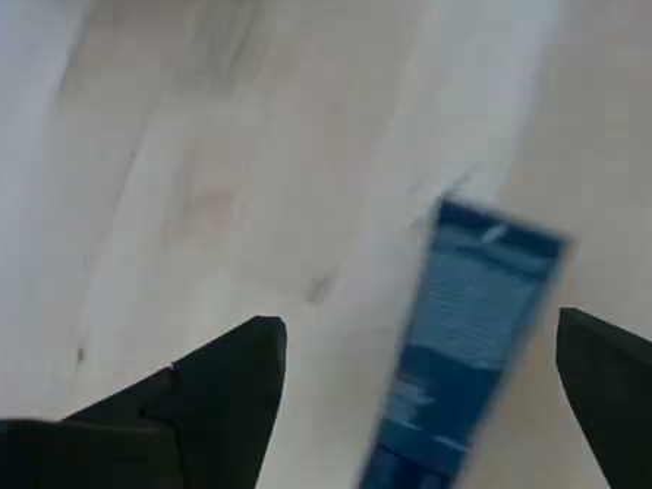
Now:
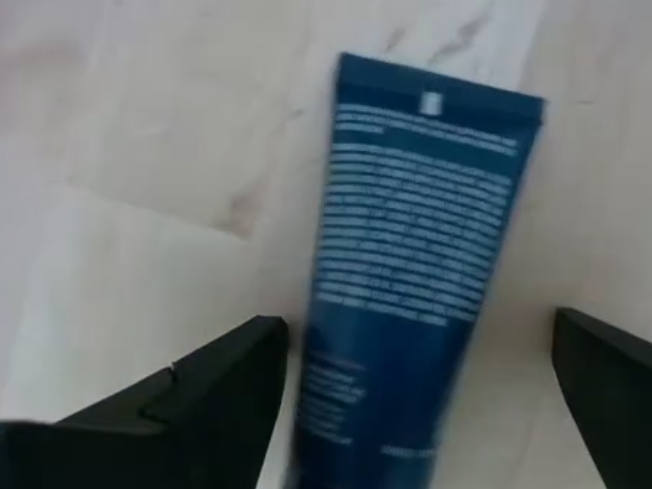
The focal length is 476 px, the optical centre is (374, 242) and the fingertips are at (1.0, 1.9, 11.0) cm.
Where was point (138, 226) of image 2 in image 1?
[254, 297]
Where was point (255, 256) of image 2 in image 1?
[327, 319]
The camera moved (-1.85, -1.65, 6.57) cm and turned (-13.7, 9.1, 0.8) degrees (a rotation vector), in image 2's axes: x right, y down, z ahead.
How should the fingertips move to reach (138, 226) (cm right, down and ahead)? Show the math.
Match in image 1: (254, 297)
Lens distortion: small
Corrected for the turn = (254, 297) rotated by (13.7, -9.1, -0.8) degrees = (169, 185)
Disparity in y = 185 - 226 = -41 px
Pixels from centre = 185 - 242 = -57 px
Depth = (focal length * move down - pixels from centre * move ahead) / disparity = (476 * (-1.65) - (-57) * 6.57) / (-41) = (-785.4 - (-374.49)) / (-41) = -410.91 / (-41) = 10.0 cm
Right of the camera = (x - centre x) * depth / focal length = (138 - 374) * 10.0 / 476 = -5.0 cm
Down from the camera = (y - centre y) * depth / focal length = (226 - 242) * 10.0 / 476 = -0.3 cm
Offset = (right, down, depth) - fingertips = (-5.0, -0.3, 10.0) - (1.0, 1.9, 11.0) = (-6.0, -2.2, -1.0) cm
Between the fingers? no
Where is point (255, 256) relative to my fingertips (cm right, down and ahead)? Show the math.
Match in image 1: (327, 319)
Lens distortion: small
Corrected for the turn = (327, 319) rotated by (13.7, -9.1, -0.8) degrees = (250, 206)
Disparity in y = 206 - 256 = -50 px
Pixels from centre = 206 - 242 = -36 px
Depth = (focal length * move down - pixels from centre * move ahead) / disparity = (476 * (-1.65) - (-36) * 6.57) / (-50) = (-785.4 - (-236.52)) / (-50) = -548.88 / (-50) = 11.0 cm
Right of the camera = (x - centre x) * depth / focal length = (255 - 374) * 11.0 / 476 = -2.8 cm
Down from the camera = (y - centre y) * depth / focal length = (256 - 242) * 11.0 / 476 = 0.3 cm
Offset = (right, down, depth) - fingertips = (-2.8, 0.3, 11.0) - (1.0, 1.9, 11.0) = (-3.8, -1.6, 0.0) cm
Between the fingers? maybe
